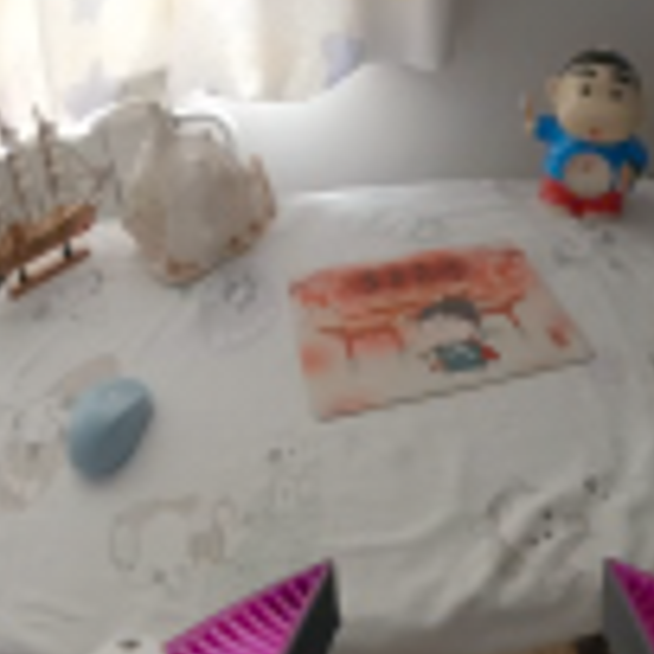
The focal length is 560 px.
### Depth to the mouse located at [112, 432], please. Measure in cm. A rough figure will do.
44cm.

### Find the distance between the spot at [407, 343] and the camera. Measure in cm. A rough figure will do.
52cm.

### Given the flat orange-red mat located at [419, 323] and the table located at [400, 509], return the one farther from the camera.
The flat orange-red mat.

